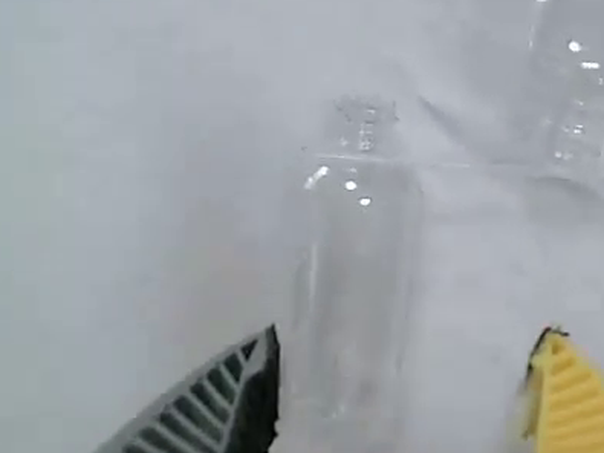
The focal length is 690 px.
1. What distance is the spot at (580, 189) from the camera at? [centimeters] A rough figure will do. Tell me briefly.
Relative to the camera, the spot at (580, 189) sits at a depth of 20 centimeters.
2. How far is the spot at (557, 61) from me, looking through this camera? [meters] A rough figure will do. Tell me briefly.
The camera sees the spot at (557, 61) at a depth of 0.20 meters.
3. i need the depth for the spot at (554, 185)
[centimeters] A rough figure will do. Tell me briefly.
The camera sees the spot at (554, 185) at a depth of 21 centimeters.
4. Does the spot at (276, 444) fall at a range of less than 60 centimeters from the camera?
Yes.
